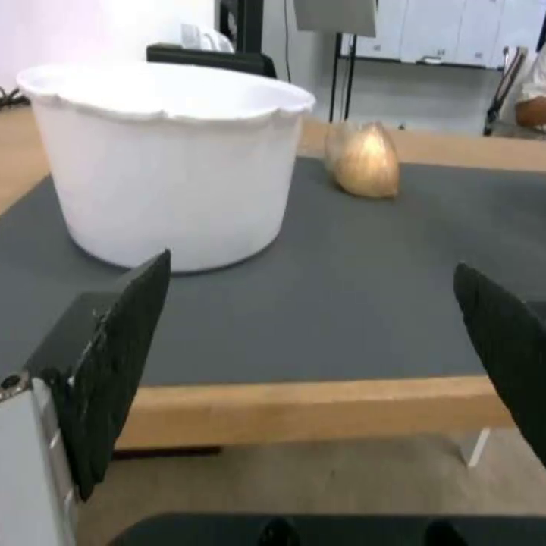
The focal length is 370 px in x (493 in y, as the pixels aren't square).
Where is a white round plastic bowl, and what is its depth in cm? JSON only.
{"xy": [173, 156], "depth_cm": 23.5}
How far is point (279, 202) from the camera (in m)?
0.314
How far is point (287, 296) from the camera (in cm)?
27.7
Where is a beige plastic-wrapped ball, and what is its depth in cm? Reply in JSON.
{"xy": [365, 169], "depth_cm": 43.0}
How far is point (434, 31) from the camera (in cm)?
280.0
